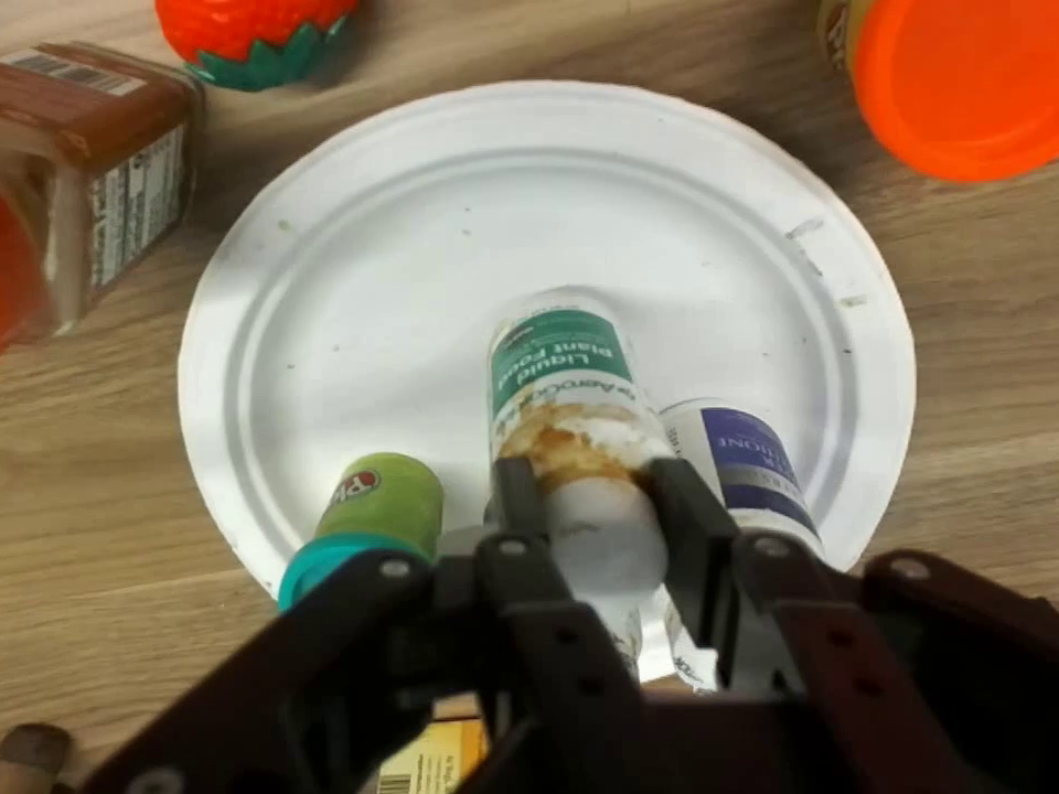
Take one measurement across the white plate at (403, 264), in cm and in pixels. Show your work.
Real size ≈ 20.2 cm
Edges: (181, 345), (905, 316)
Size in the image = √((905 - 181)² + (345 - 316)²) = 725 px
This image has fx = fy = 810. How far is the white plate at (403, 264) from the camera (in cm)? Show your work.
Depth = focal length × real size / size in the image = 810 × 20.2 / 725 = 22.6 cm
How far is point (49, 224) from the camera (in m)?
0.15
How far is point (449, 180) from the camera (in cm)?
21.4
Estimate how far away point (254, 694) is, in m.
0.09
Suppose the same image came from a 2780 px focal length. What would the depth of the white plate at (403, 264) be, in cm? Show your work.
Depth = focal length × real size / size in the image = 2780 × 20.2 / 725 = 77.5 cm
